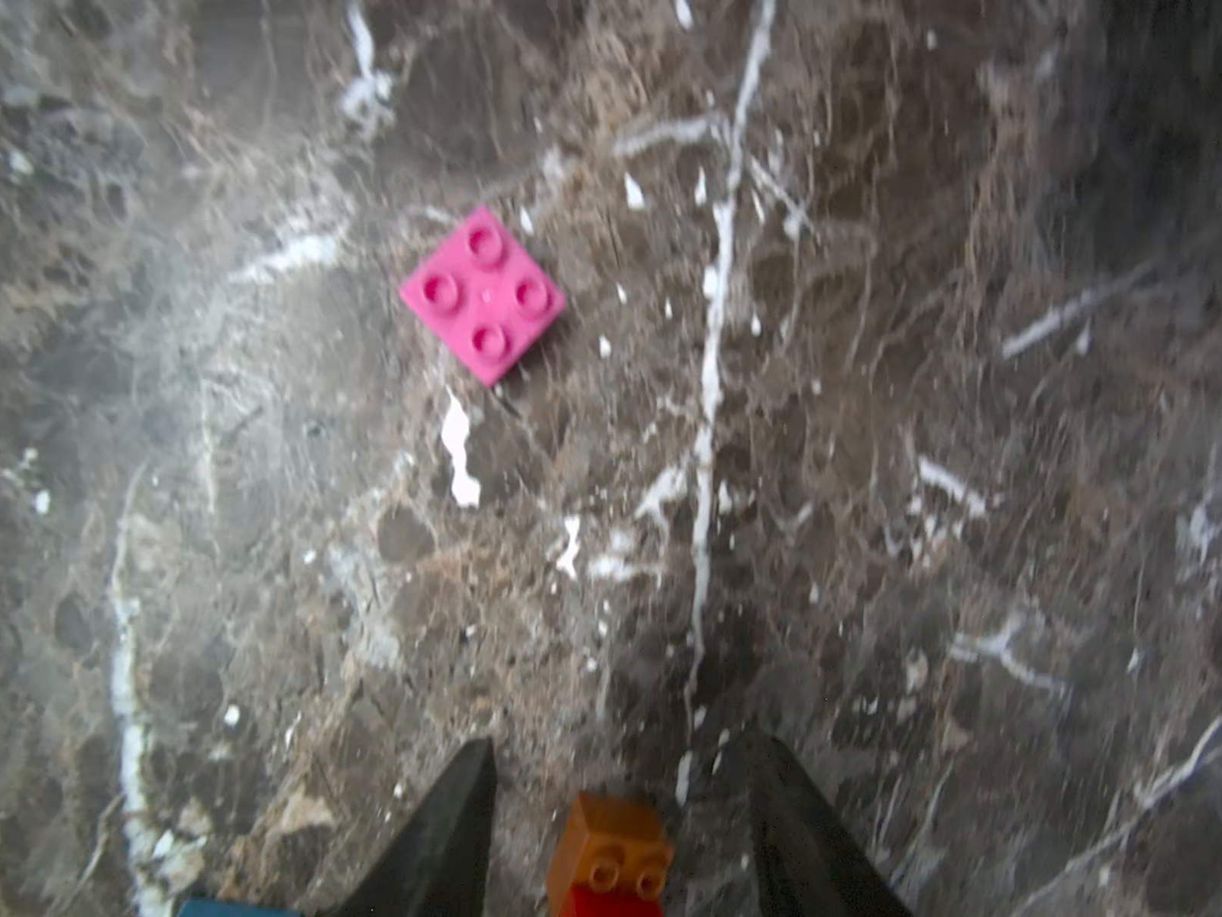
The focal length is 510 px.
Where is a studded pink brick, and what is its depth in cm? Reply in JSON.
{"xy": [484, 293], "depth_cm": 13.6}
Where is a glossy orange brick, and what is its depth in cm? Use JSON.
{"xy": [613, 842], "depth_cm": 16.4}
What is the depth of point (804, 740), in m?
0.20
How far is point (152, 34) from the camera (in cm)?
13.0
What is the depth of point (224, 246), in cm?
13.8
